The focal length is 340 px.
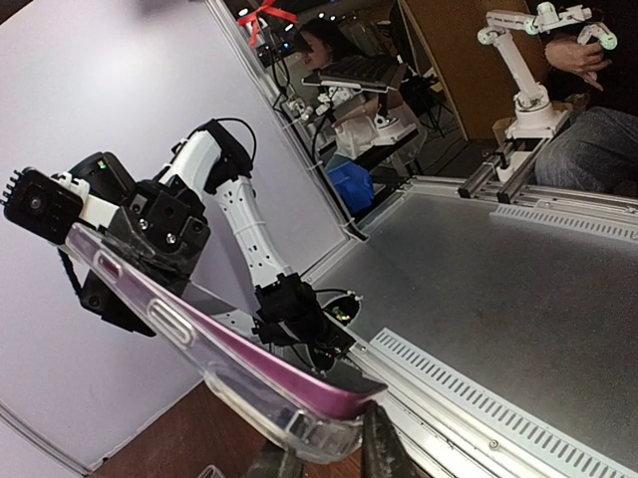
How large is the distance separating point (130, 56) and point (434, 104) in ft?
12.176

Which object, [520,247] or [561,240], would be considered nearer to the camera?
[561,240]

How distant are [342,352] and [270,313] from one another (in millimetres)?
139

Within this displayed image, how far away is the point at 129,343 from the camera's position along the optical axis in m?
0.658

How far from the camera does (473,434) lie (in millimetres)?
333

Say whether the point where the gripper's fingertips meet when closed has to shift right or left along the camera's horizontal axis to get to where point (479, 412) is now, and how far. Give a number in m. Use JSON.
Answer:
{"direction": "right", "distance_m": 0.186}

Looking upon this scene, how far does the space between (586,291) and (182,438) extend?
2.506 feet

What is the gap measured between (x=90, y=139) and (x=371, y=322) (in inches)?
26.11

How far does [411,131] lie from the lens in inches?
51.28

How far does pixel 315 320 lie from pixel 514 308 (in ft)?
1.095

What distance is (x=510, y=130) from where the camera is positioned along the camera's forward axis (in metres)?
0.799

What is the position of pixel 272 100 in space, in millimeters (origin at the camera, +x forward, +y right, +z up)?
(691, -124, 332)

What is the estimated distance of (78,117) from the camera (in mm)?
515

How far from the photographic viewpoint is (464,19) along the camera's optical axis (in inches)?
81.22

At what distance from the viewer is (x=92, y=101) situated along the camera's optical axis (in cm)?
52.2

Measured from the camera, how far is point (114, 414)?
662mm

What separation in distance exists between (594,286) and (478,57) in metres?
2.590

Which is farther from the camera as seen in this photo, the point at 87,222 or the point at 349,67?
the point at 349,67

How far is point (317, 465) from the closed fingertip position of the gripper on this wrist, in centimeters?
39.9

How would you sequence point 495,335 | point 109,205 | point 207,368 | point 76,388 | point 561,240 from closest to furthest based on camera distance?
point 207,368 → point 109,205 → point 495,335 → point 561,240 → point 76,388

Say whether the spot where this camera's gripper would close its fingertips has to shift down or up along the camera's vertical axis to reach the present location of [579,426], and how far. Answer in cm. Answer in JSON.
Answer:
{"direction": "down", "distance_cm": 14.2}

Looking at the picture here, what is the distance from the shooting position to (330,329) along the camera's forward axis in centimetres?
60.7

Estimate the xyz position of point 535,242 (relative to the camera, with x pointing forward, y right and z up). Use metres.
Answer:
(0.515, 0.366, 0.012)

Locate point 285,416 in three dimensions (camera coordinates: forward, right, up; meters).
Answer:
(0.069, -0.010, -0.038)

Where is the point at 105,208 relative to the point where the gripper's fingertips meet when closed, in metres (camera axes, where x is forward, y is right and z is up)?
(0.107, -0.158, 0.081)

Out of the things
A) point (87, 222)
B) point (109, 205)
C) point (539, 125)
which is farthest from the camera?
point (539, 125)

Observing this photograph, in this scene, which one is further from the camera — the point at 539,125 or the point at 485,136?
the point at 485,136
